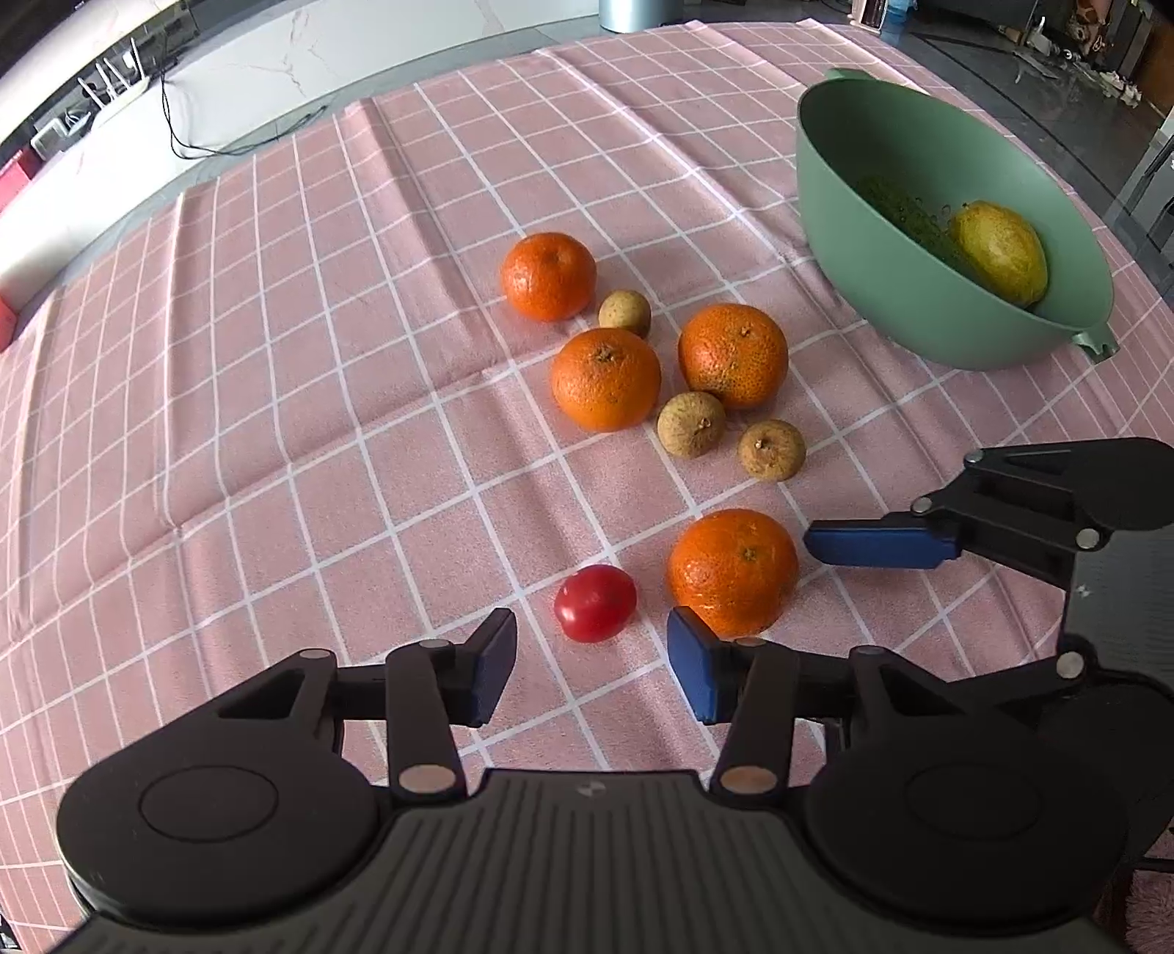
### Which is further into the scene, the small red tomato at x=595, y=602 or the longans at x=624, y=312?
the longans

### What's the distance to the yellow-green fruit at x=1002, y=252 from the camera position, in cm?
approx. 21.0cm

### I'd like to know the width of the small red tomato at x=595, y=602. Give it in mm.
approx. 30mm

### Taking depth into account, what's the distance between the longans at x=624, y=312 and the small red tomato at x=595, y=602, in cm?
approx. 12.2cm

